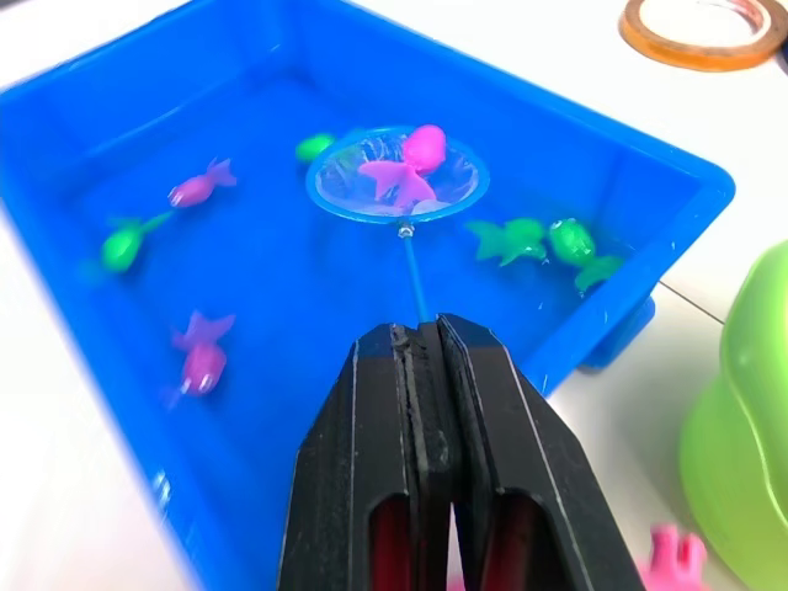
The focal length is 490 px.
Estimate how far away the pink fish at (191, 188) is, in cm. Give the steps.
True size ≈ 3.8 cm
Opposite edges: (170, 200), (229, 169)
Size in the image = √((229 − 170)² + (200 − 169)²) = 67 px
Distance = focal length × true size ÷ size in the image = 490 × 3.8 ÷ 67 = 27.8 cm
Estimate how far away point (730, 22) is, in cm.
34.7
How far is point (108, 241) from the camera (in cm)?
24.7
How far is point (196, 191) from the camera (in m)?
0.27
